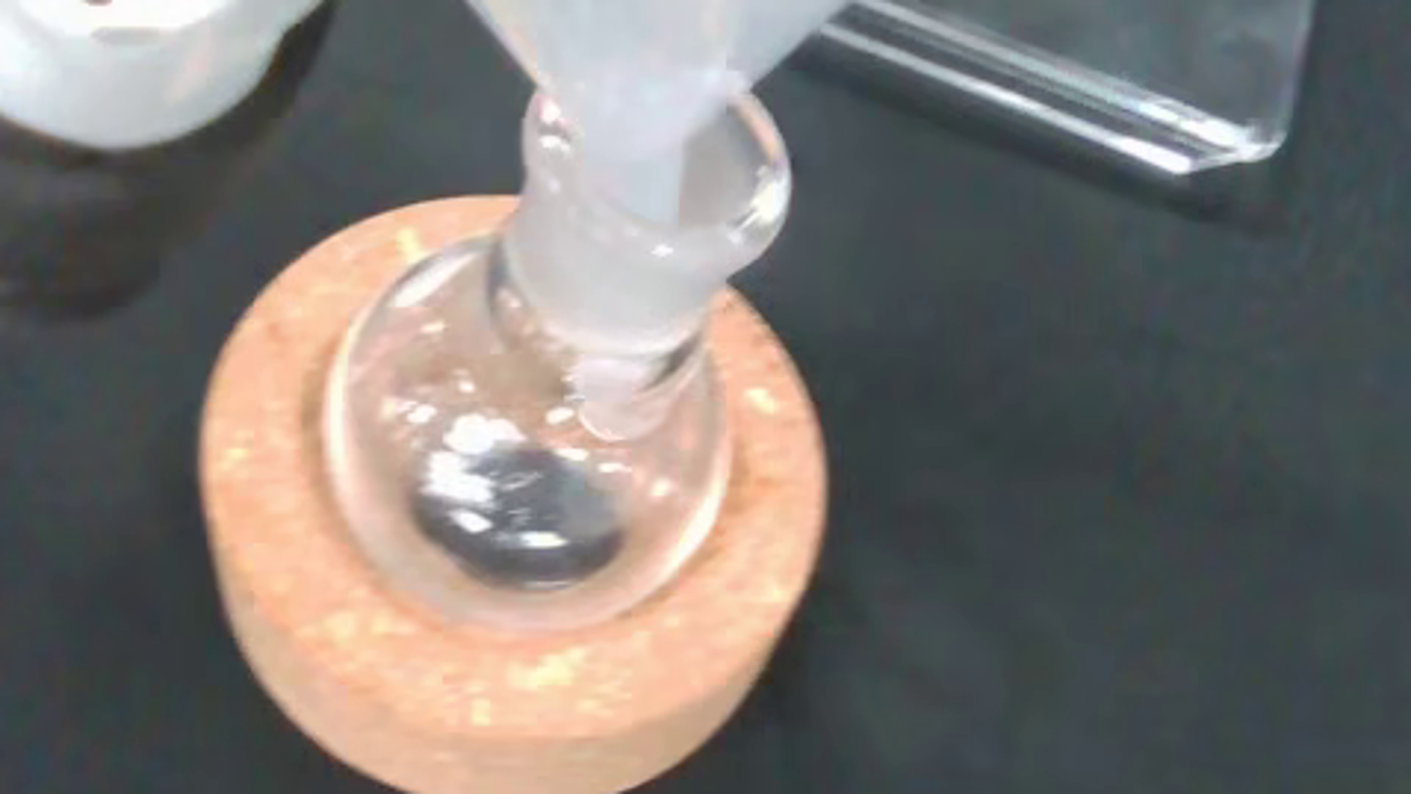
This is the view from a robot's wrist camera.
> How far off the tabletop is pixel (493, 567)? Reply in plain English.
It's 0.031 m up.
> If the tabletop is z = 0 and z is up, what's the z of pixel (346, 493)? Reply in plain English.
It's 0.031 m up.
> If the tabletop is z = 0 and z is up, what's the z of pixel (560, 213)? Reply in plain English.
Its height is 0.088 m.
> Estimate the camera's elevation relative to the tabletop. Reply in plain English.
The camera is at 0.231 m.
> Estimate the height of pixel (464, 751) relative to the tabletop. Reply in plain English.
Its height is 0.021 m.
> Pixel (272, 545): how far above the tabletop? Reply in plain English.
Its height is 0.029 m.
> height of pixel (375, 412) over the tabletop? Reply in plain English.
It's 0.037 m up.
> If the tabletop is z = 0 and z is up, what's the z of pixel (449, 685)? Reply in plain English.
It's 0.027 m up.
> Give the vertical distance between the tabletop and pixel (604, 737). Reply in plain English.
It's 0.026 m up.
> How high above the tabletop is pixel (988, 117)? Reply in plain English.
Its height is 0.000 m.
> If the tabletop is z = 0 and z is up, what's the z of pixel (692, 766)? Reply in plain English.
It's 0.000 m up.
